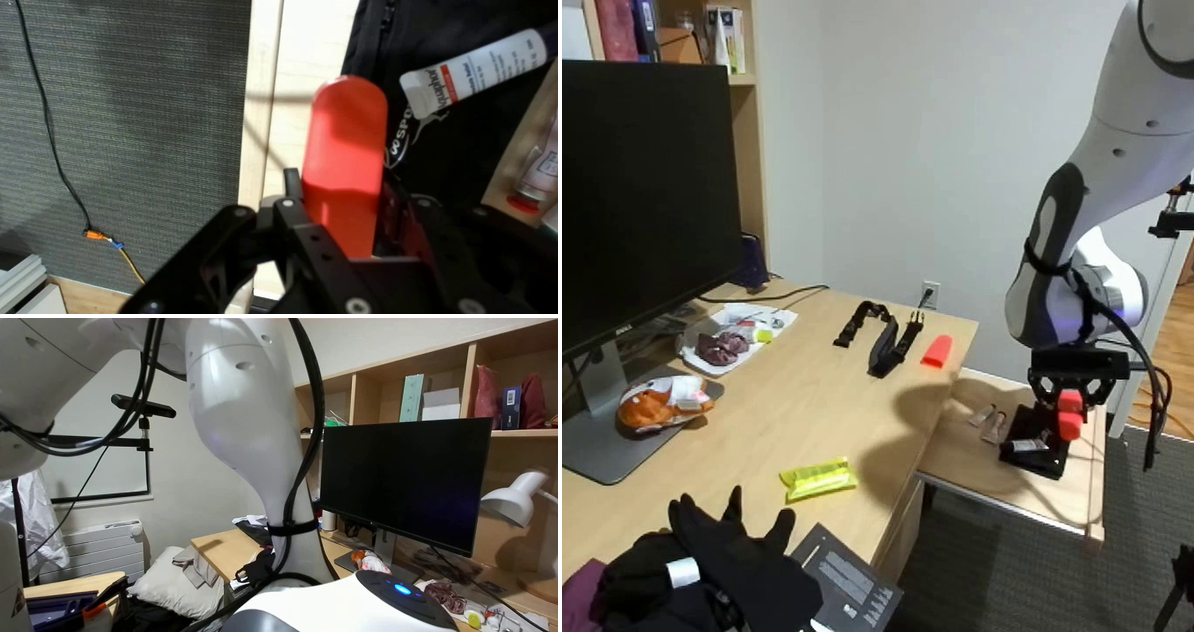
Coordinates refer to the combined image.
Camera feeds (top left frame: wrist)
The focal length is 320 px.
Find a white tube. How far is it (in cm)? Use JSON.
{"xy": [475, 72], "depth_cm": 16.0}
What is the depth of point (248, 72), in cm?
20.7
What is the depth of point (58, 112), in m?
1.104
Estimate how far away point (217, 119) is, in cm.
100.3
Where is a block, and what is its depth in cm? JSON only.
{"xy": [346, 144], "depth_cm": 14.9}
